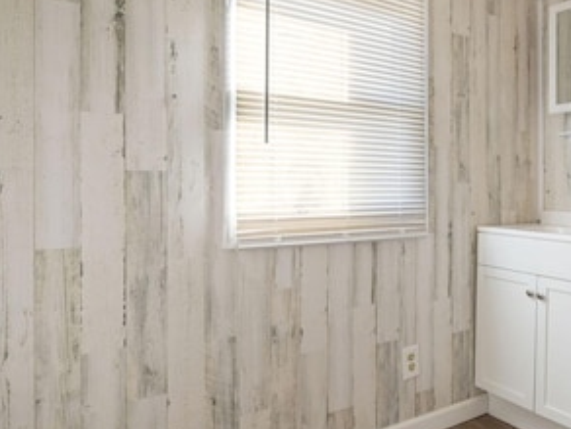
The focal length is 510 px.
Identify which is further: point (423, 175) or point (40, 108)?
point (423, 175)

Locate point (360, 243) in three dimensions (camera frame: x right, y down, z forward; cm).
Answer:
(32, 12, 206)

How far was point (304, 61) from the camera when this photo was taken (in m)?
1.89

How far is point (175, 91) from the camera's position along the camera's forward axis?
1.72 meters

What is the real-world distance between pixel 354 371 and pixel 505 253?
831mm

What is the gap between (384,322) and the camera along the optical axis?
213cm

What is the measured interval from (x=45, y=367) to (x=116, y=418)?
0.85 ft

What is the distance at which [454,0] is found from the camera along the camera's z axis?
2197mm

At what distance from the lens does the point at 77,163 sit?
5.34ft

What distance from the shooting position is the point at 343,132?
2.00 meters

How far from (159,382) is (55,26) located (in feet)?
3.63

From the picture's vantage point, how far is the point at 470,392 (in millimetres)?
2364

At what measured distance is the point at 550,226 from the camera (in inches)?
95.4

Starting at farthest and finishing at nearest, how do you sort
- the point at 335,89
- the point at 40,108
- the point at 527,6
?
1. the point at 527,6
2. the point at 335,89
3. the point at 40,108

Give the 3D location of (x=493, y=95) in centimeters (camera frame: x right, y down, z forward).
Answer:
(103, -59, 233)

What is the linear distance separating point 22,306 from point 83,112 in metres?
0.56

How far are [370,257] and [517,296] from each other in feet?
2.24

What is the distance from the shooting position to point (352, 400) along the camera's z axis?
208 cm

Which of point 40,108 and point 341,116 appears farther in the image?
point 341,116

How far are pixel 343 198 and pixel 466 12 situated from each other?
110cm

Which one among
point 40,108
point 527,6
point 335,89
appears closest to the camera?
point 40,108

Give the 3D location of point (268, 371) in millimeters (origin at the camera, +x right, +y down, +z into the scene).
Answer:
(-35, 552, 1915)

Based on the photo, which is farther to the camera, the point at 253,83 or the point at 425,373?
the point at 425,373
